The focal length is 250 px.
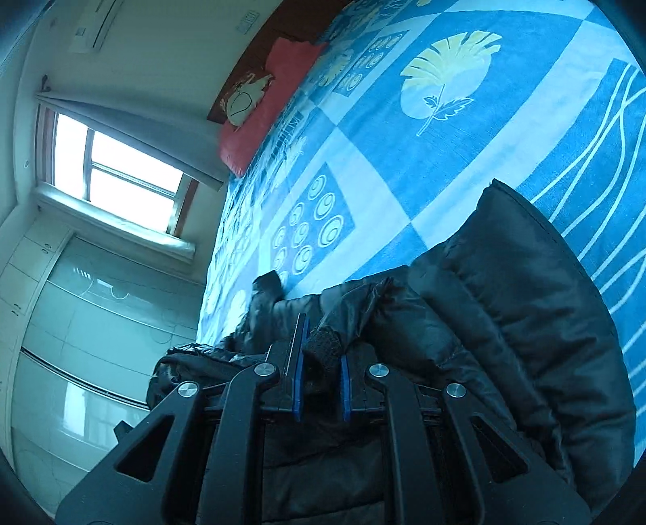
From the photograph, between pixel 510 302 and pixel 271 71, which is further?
pixel 271 71

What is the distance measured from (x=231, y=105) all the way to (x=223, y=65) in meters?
0.426

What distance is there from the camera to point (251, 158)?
1079 mm

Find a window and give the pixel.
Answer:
(117, 170)

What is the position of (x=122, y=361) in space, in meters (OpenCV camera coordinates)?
(-1.665, 0.834, 1.400)

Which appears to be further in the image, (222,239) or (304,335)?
(222,239)

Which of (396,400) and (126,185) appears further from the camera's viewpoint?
(126,185)

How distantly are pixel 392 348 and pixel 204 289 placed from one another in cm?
265.3

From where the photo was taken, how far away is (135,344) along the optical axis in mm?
1571

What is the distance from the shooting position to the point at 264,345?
222 mm

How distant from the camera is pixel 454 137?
0.451 feet

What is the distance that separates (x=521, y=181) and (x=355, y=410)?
0.420 feet

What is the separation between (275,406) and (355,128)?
294mm

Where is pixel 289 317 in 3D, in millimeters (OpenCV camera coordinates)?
(-30, 49, 210)

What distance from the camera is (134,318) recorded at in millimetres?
1703

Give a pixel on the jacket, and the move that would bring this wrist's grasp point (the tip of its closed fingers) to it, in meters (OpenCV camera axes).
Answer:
(525, 323), offset (0.080, -0.011, -0.057)

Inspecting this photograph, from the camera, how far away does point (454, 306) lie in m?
0.100

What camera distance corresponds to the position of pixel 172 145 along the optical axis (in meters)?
1.275

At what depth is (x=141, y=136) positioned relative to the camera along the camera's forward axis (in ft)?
3.783
